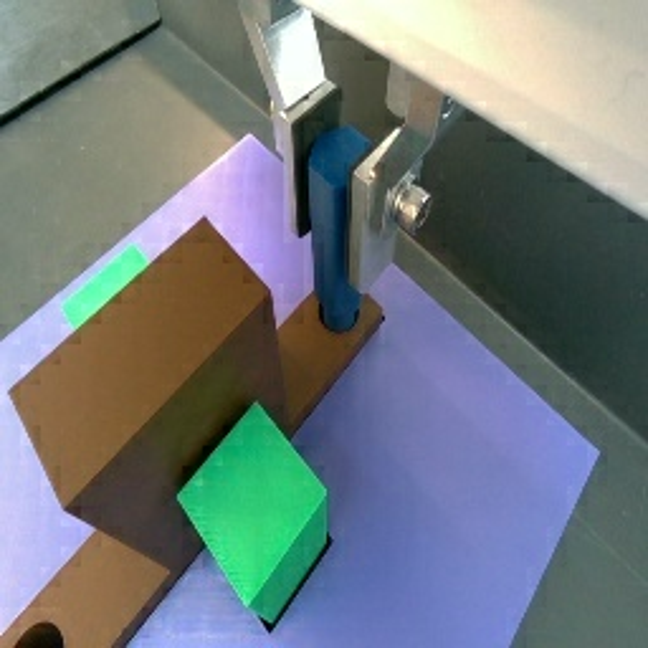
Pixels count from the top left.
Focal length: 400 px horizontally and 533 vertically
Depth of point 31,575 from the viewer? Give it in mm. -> 151 mm or so.
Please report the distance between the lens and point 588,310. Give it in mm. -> 219 mm.
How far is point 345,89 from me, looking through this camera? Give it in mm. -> Its depth is about 281 mm.
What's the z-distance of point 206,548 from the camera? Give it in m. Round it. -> I'd estimate 0.15 m.
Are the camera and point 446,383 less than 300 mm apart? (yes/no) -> Yes.
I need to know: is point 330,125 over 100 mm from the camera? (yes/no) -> Yes.
